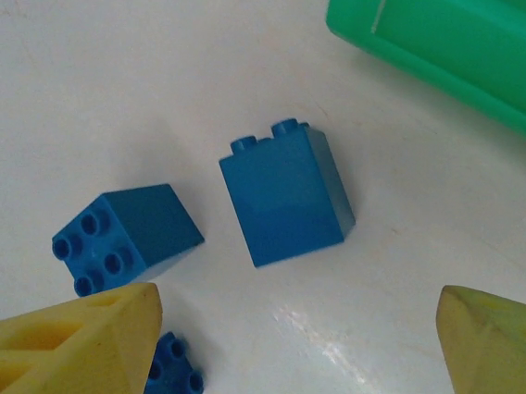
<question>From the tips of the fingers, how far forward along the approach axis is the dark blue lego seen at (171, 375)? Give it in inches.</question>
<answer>1 inch in the pointing direction.</answer>
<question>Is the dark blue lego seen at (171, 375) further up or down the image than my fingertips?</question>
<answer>The dark blue lego seen at (171, 375) is further down in the image.</answer>
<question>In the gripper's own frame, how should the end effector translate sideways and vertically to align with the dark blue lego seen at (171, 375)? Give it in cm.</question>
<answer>The gripper should go 5 centimeters left and 7 centimeters down.</answer>
